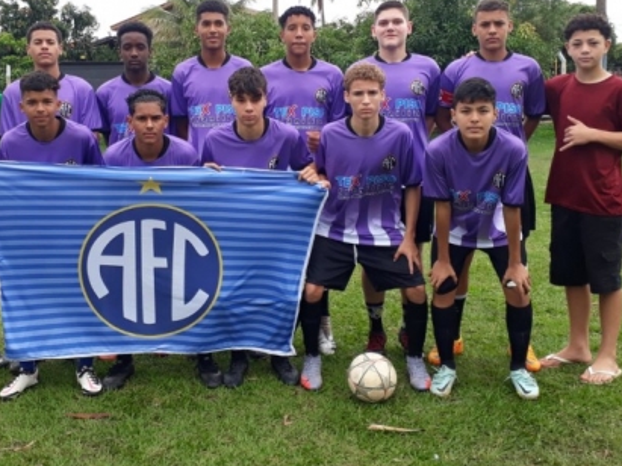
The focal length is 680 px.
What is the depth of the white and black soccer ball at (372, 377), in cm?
364.5
